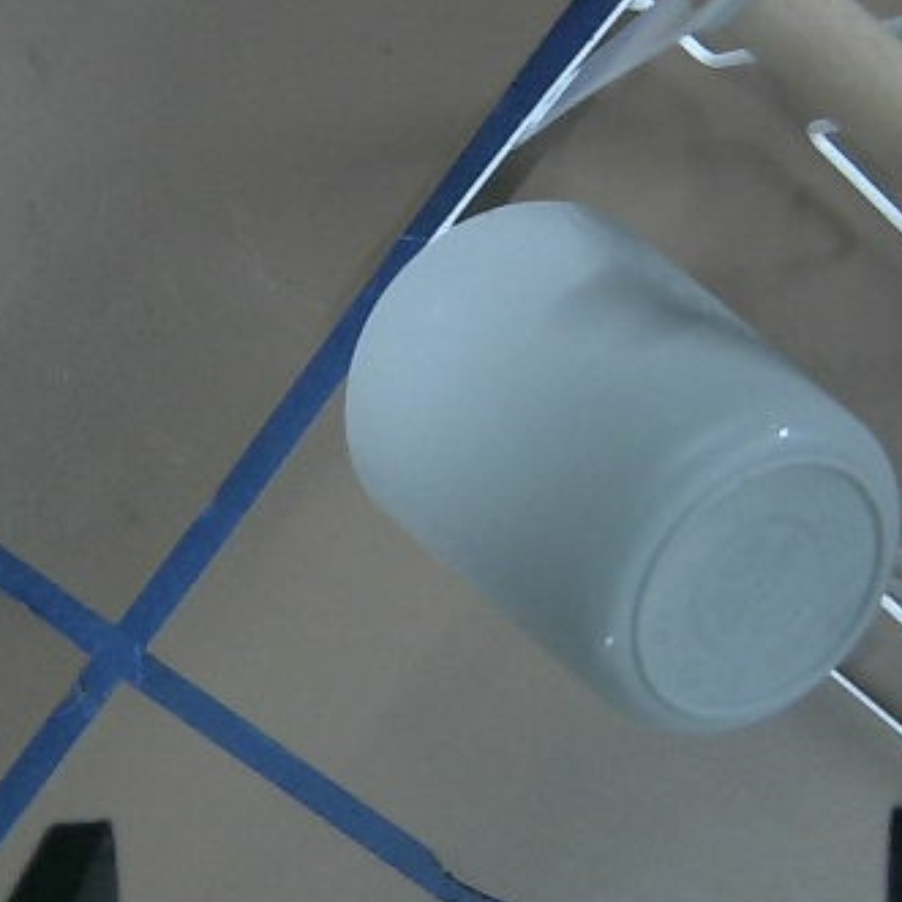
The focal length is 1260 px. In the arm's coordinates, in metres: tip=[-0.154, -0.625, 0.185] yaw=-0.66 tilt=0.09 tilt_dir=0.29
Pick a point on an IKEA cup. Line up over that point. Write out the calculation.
IKEA cup: pixel (568, 415)
Going straight down, the gripper lands at: (412, 595)
Error right in the picture ≈ 0.017 m
Error up in the picture ≈ 0.053 m
Picture right, in the arm's axes = (cos(yaw), sin(yaw)) = (cos(-0.66), sin(-0.66)) = (0.790, -0.613)
Picture up, in the arm's axes = (-sin(yaw), cos(yaw)) = (0.613, 0.790)
Move = error right * picture right + error up * picture up = 0.017 * (0.790, -0.613) + 0.053 * (0.613, 0.790) = (0.046, 0.031) m
Target = tip + move = (-0.154, -0.625) + (0.046, 0.031) = (-0.108, -0.594) m
Length of the move = sqrt(0.046^2 + 0.031^2) = 0.055 m
Lined up to begin with (within 0.02 m)? 0.055 >= 0.02, so no
